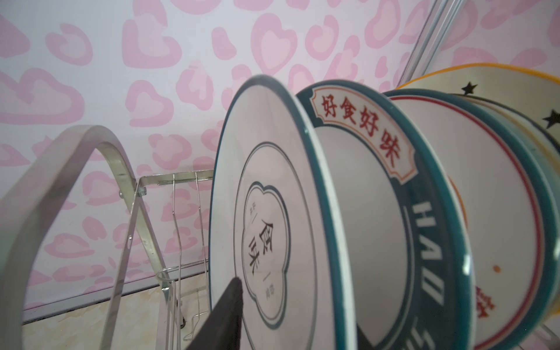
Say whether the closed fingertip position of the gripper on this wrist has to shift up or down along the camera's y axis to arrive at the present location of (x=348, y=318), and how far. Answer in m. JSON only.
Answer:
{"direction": "up", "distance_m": 0.019}

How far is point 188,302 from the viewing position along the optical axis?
0.42 metres

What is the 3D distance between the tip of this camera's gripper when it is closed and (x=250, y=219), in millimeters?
67

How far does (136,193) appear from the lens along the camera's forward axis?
0.19 meters

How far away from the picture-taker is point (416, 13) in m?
0.34

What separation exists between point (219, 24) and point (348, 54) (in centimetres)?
21.8

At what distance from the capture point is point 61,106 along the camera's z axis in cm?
24.6

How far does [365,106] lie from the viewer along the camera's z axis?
0.10 meters

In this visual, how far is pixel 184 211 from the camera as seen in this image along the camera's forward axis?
0.40 metres

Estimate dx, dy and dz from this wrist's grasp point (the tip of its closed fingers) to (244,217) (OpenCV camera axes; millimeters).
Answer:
(-27, -18, 73)

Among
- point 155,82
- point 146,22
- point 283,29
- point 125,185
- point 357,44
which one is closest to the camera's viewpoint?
point 125,185

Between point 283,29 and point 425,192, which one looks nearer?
point 425,192

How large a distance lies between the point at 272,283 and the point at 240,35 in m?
0.29

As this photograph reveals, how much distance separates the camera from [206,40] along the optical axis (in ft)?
0.86

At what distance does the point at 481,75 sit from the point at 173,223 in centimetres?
49.0

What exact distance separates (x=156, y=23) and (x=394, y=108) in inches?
11.45

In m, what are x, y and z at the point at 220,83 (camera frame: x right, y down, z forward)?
(-0.087, -0.133, 0.298)

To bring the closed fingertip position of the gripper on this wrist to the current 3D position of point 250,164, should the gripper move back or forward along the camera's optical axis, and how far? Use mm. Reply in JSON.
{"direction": "forward", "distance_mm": 53}

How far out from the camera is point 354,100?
10.4 centimetres

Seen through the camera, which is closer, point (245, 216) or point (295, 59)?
point (245, 216)

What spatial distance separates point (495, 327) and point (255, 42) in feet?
1.15

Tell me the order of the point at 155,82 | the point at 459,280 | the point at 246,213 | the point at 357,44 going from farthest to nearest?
the point at 357,44 → the point at 155,82 → the point at 246,213 → the point at 459,280

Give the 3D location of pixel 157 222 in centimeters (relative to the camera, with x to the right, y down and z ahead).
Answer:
(-24.1, 8.6, 39.0)

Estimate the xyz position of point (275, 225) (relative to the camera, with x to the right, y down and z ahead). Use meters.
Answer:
(-0.002, 0.029, 0.121)

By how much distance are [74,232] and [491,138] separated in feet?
1.76

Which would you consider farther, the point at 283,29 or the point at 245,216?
the point at 283,29

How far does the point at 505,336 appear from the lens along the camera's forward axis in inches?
3.98
